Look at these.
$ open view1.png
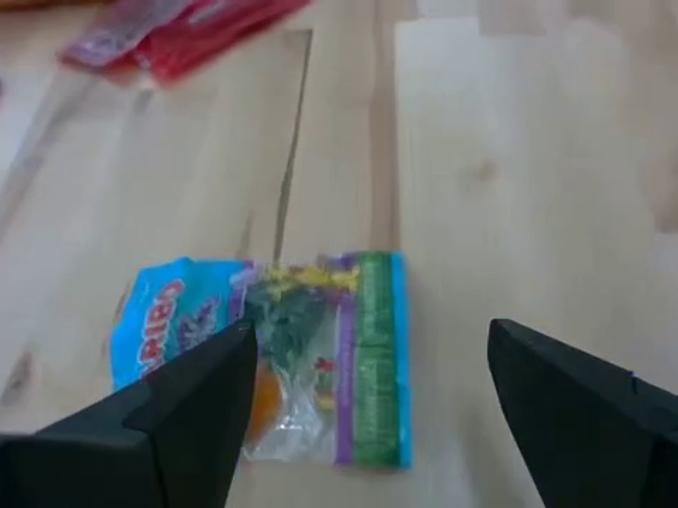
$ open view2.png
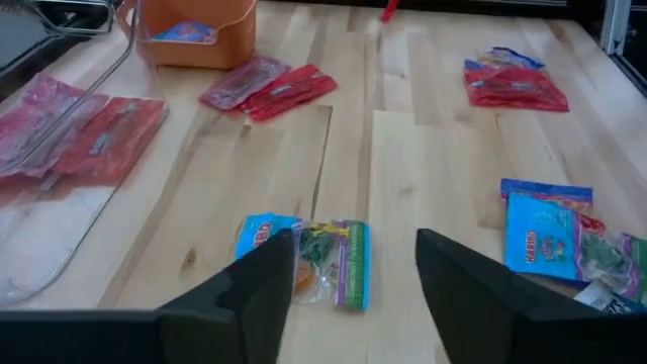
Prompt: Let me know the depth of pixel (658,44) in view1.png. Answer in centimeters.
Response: About 21.0 centimeters.

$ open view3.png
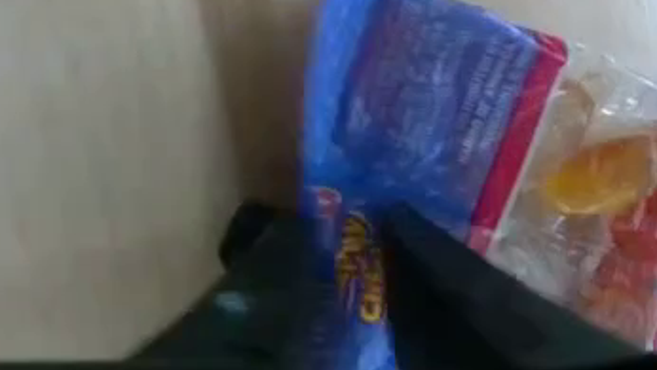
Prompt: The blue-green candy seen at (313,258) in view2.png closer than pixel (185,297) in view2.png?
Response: no

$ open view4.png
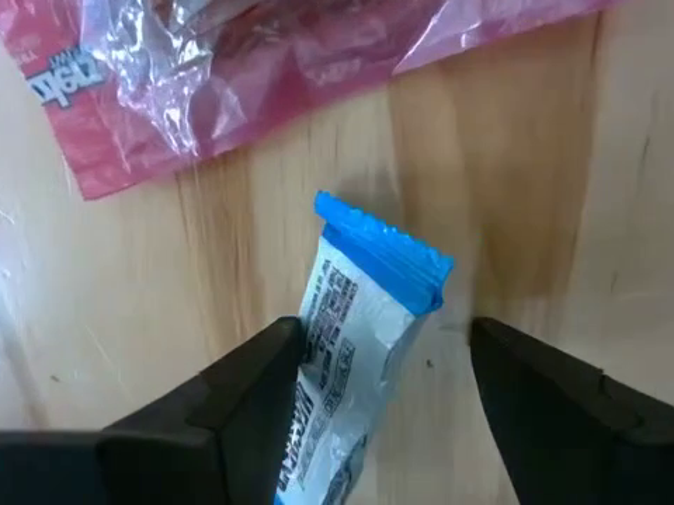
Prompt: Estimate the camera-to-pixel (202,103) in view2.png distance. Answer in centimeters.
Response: Maybe 35.7 centimeters.

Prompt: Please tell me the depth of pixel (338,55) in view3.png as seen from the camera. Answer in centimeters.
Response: Estimated at 9.4 centimeters.

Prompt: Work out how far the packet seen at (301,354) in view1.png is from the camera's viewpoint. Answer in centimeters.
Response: The packet seen at (301,354) in view1.png sits about 14.0 centimeters away.

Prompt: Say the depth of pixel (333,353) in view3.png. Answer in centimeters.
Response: Approximately 9.8 centimeters.

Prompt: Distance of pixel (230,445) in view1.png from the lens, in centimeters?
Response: About 8.7 centimeters from the camera.

